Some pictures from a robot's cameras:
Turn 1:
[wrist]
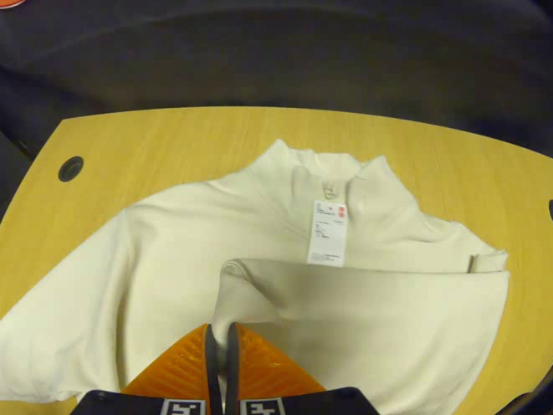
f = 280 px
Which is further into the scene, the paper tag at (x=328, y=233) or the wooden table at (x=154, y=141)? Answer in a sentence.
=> In this photo, of the paper tag at (x=328, y=233) and the wooden table at (x=154, y=141), the more distant one is the wooden table.
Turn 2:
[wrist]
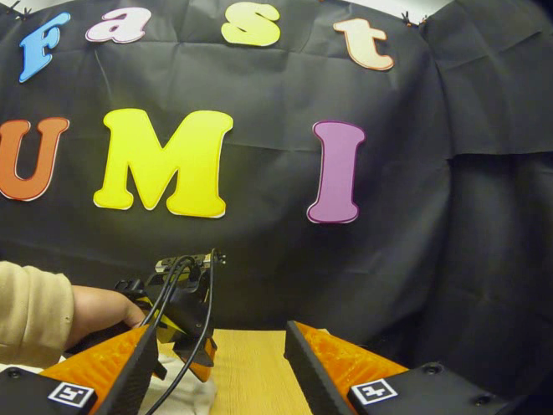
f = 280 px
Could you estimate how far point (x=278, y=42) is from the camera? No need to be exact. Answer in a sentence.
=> Relative to the camera, point (x=278, y=42) sits at a depth of 740 mm.
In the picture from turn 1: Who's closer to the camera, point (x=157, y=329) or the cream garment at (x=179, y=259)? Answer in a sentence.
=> Between the cream garment at (x=179, y=259) and point (x=157, y=329), the nearer to the camera turns out to be point (x=157, y=329).
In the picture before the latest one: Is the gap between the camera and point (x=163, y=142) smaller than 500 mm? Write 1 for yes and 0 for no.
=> 1
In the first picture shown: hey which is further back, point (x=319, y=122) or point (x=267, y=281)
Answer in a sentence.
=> In terms of distance to the camera, between point (x=319, y=122) and point (x=267, y=281) the larger belongs to point (x=319, y=122).
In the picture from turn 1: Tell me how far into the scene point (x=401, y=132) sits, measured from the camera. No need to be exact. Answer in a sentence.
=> The depth of point (x=401, y=132) is 375 mm.
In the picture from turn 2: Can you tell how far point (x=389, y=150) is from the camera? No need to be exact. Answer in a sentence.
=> Point (x=389, y=150) is at a depth of 759 mm.
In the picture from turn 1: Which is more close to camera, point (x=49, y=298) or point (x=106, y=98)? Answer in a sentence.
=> Looking at point (x=49, y=298) and point (x=106, y=98), the camera sits closer to point (x=49, y=298).
